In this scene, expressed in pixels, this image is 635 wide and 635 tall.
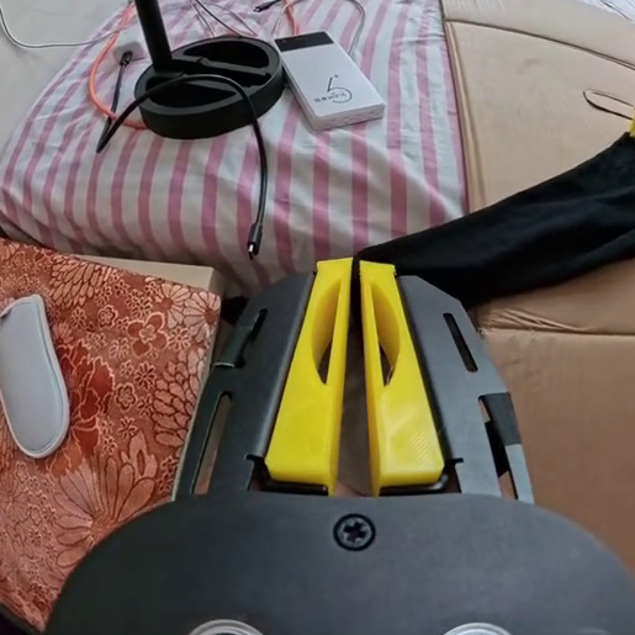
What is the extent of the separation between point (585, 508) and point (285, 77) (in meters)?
0.622

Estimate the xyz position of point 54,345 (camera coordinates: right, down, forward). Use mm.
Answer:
(-324, 46, 364)

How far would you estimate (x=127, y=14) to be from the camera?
0.454 m

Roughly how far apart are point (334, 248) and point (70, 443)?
0.377m

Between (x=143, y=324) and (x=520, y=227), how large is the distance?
418 mm

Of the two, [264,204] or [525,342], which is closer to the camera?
[525,342]

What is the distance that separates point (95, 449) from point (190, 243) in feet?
0.855

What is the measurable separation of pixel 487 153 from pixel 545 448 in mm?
335

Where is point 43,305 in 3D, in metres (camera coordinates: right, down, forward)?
(-0.353, -0.003, 0.371)

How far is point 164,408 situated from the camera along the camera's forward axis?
13.02 inches

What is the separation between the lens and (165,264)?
1.341ft

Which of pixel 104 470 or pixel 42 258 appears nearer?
pixel 104 470

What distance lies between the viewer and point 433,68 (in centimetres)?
42.7

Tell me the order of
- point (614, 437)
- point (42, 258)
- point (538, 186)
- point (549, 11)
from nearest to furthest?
1. point (614, 437)
2. point (538, 186)
3. point (42, 258)
4. point (549, 11)

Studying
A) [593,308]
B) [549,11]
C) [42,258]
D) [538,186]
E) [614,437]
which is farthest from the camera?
[549,11]

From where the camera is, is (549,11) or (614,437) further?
(549,11)

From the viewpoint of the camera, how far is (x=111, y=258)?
41.9 centimetres

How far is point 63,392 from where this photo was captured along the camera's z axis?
0.331 metres

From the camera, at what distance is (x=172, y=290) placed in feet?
1.205

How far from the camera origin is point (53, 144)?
39.3cm

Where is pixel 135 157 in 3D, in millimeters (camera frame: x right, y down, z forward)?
(-242, -199, 386)

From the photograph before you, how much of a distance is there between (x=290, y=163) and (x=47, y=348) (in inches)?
14.34

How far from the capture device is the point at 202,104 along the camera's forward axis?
0.366 m
